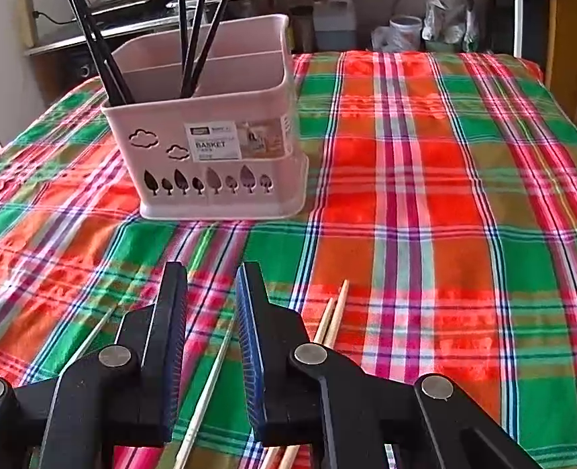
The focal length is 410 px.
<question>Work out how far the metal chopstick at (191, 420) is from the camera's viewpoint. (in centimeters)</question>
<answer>21.1 cm.</answer>
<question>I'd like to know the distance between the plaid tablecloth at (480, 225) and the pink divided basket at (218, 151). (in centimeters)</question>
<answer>20.6 cm.</answer>
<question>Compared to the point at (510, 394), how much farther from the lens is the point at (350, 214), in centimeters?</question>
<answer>12.0 cm.</answer>
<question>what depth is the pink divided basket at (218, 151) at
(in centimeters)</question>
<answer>29.9 cm.</answer>
